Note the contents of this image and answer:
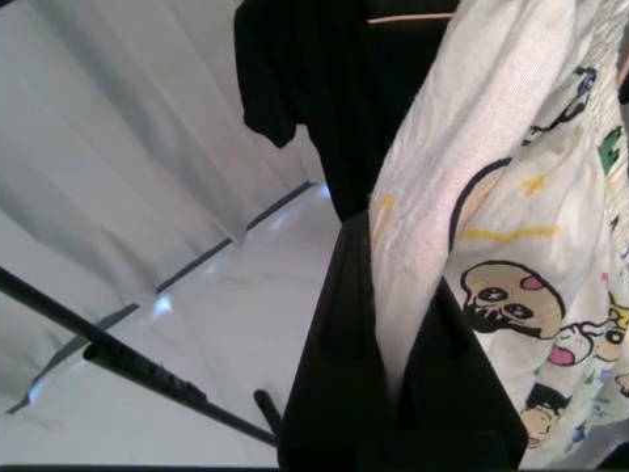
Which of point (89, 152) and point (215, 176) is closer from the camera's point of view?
point (89, 152)

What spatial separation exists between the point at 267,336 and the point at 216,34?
3.063 feet

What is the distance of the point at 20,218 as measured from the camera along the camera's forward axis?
4.093 feet

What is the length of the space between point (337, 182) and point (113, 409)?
1.14 metres

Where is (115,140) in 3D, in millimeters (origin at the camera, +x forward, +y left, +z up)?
(1281, 579, 278)

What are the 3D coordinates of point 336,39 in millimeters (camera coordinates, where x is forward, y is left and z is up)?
(581, -31, 268)

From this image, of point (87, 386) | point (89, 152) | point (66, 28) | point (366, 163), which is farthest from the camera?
point (87, 386)

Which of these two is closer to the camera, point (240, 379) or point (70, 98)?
point (70, 98)

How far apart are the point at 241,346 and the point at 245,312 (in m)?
0.12

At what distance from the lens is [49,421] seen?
4.778 feet

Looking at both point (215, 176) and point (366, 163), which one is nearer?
point (366, 163)

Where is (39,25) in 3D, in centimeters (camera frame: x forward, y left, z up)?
(103.7, 64.7, 49.8)

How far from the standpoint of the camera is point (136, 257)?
1.54m

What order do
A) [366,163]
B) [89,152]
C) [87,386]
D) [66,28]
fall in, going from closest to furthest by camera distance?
[366,163] < [66,28] < [89,152] < [87,386]

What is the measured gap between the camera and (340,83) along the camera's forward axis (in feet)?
2.10

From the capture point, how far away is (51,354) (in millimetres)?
1562

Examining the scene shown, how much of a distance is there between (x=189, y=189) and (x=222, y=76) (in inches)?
15.16

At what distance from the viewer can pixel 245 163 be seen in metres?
1.55

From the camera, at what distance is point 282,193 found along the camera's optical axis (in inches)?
66.70

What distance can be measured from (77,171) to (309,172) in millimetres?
786

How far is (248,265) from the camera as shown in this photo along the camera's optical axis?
159.6cm

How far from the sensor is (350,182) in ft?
2.68

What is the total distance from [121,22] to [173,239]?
0.72m
